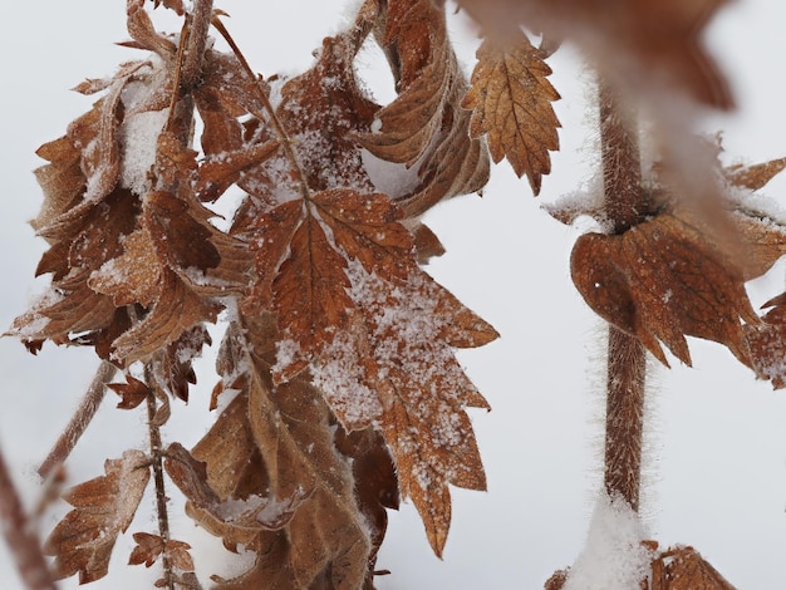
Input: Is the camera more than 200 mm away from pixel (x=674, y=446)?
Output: Yes.
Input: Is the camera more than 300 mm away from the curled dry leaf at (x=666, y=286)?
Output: No.
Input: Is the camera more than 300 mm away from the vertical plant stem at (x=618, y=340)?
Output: No.
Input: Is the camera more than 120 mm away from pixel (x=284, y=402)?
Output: Yes.
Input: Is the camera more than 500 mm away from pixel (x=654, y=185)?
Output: No.
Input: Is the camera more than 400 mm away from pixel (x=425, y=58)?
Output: No.
